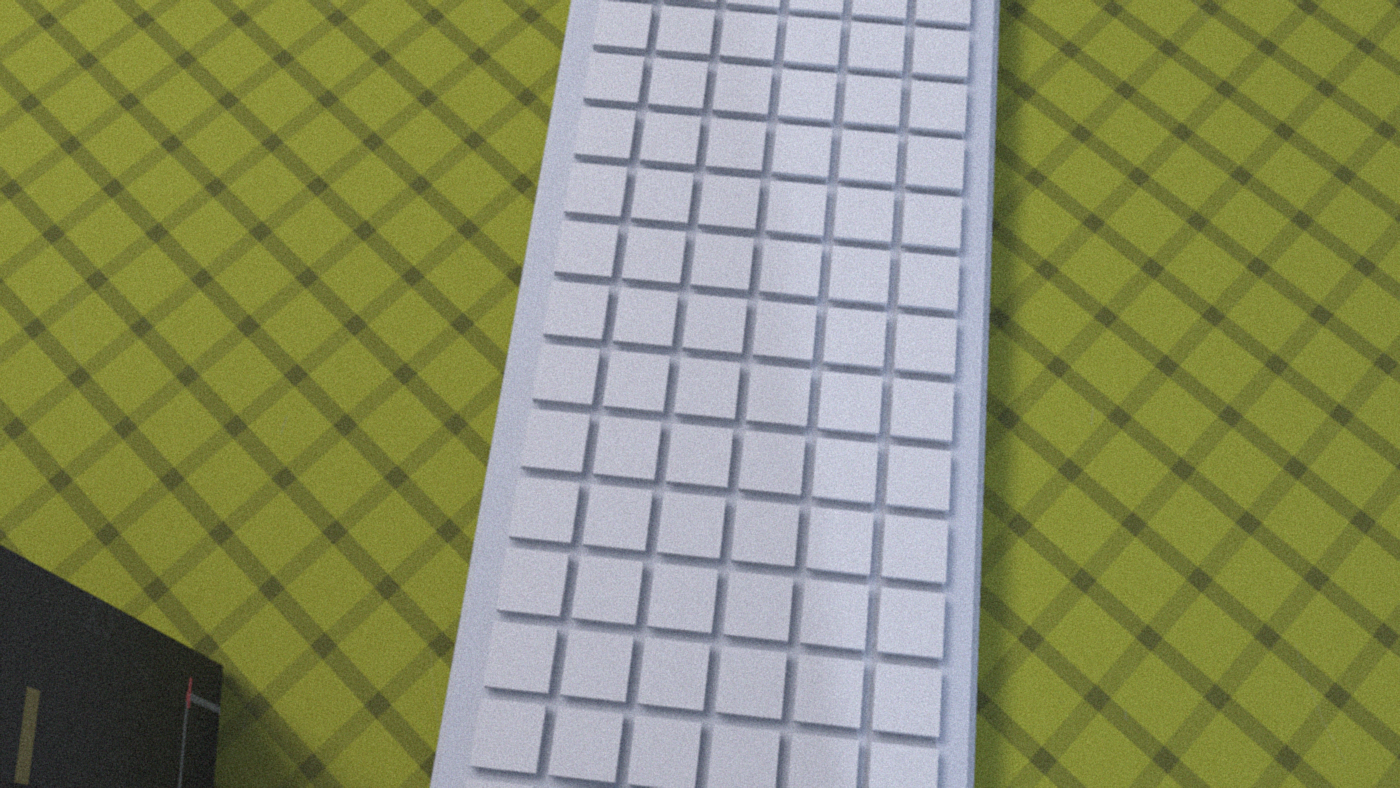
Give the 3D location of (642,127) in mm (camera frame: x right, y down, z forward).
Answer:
(-17, -78, 388)

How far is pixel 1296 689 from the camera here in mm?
341

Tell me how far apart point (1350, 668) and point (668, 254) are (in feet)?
0.686

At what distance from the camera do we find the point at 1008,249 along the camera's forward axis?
389 millimetres

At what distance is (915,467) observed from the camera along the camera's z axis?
0.345m

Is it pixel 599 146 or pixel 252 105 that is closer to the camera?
pixel 599 146

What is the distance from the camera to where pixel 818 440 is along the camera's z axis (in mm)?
348

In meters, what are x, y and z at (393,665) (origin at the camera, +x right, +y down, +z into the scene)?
(-0.080, 0.070, 0.345)

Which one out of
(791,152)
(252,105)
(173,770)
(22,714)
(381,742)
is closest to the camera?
(22,714)

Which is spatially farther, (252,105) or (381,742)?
(252,105)

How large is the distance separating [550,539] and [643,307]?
0.069m

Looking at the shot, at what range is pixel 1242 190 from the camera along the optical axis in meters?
0.396

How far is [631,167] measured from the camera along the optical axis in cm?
38.3

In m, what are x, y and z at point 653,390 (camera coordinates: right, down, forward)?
(-0.012, -0.001, 0.353)

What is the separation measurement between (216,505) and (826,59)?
215mm

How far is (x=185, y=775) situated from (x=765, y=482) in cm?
15.7

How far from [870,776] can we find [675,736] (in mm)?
47

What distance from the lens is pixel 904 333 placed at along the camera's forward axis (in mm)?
359

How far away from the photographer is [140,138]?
0.406 m

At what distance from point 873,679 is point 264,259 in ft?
0.696

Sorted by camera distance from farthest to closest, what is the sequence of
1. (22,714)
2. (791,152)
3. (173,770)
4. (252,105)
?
1. (252,105)
2. (791,152)
3. (173,770)
4. (22,714)

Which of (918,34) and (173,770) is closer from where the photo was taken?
(173,770)

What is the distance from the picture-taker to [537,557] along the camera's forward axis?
13.25 inches
